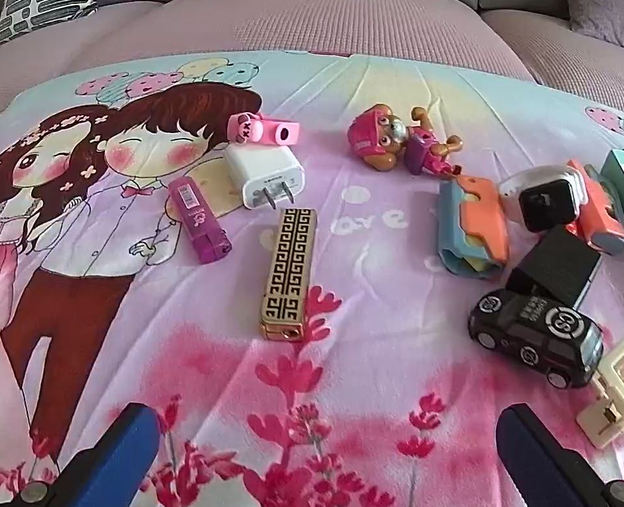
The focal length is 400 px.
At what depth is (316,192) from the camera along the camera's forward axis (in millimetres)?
261

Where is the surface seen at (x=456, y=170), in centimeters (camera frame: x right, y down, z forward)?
(10.1, -6.0, 26.5)

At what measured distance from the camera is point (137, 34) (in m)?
0.55

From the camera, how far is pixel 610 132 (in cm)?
33.3

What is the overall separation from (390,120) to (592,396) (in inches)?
8.55

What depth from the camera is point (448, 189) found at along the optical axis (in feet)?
0.79

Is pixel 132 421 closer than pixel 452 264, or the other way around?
pixel 132 421

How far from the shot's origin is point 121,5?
0.83 m

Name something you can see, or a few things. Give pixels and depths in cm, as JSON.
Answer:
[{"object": "printed blanket", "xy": [211, 366], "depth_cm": 17.9}]

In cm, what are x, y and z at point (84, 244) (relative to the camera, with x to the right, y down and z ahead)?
(-15.1, -0.9, 23.5)

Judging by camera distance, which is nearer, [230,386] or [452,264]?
[230,386]

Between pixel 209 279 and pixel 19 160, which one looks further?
pixel 19 160

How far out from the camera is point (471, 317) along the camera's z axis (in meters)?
0.19

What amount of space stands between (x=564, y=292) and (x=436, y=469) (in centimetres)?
10.9

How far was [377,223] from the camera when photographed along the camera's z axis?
0.795ft

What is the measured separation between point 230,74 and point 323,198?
21.5 cm

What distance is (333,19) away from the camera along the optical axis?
0.53 m

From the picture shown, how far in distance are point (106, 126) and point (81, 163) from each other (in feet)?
0.17
